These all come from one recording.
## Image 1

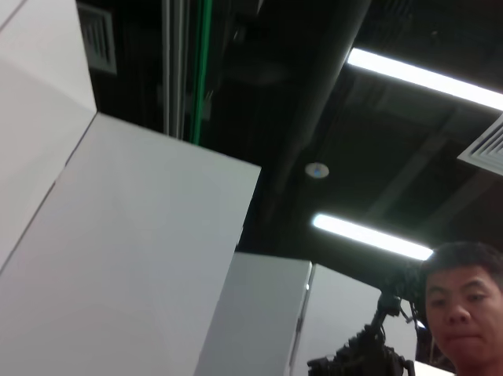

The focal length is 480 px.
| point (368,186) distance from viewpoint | 13.5 feet. |
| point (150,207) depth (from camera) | 3.2 feet. |
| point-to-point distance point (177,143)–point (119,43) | 6.4 feet. |
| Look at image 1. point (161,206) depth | 3.2 feet. |
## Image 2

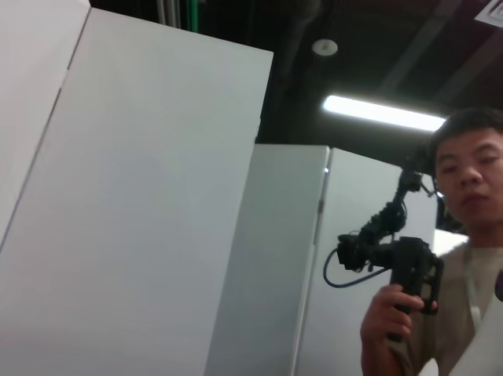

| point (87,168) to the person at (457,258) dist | 2.4 feet. |
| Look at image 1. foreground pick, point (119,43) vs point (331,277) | Point (331,277). |
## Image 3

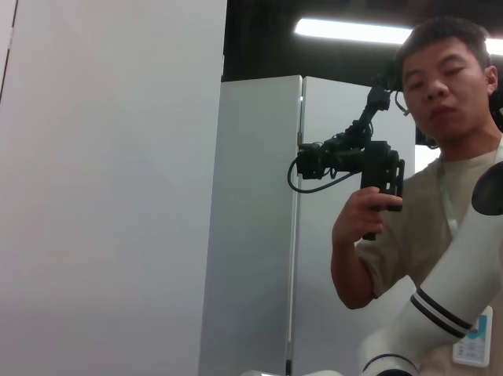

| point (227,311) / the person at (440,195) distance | 2.4 feet. |
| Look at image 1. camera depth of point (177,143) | 3.5 feet. |
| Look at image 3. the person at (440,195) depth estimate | 3.0 feet. |
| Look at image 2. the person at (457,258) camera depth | 3.1 feet. |
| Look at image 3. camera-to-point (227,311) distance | 4.6 feet. |
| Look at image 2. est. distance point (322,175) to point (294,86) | 10.7 feet. |
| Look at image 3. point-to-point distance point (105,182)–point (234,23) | 12.7 feet. |
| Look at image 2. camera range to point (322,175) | 4.8 feet. |
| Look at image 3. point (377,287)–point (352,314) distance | 1.3 feet. |
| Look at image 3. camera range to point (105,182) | 2.8 feet. |
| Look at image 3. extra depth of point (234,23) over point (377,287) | 11.2 feet. |
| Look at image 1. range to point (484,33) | 8.2 feet. |
